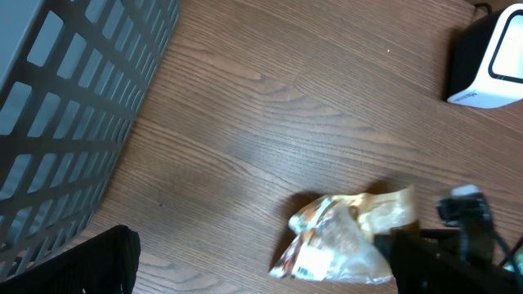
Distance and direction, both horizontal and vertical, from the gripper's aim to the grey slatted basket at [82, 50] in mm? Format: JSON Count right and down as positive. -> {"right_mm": -110, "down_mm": -55}
